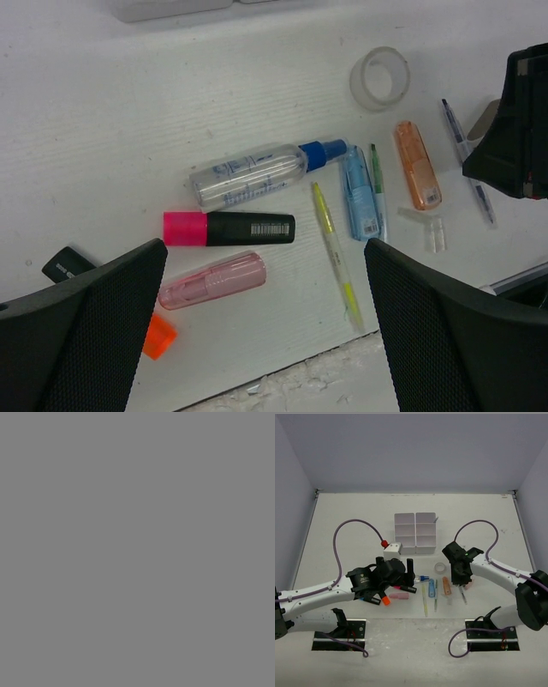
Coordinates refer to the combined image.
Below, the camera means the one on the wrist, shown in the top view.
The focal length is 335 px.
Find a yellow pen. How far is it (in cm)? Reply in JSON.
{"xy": [336, 255], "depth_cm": 29.5}
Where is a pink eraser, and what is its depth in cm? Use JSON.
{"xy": [212, 280], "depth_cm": 26.0}
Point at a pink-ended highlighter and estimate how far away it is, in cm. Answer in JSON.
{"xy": [230, 228], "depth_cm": 25.9}
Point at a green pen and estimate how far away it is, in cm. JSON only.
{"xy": [377, 189], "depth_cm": 30.5}
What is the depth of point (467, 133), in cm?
33.5
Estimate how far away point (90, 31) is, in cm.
24.0
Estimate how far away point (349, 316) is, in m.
0.309
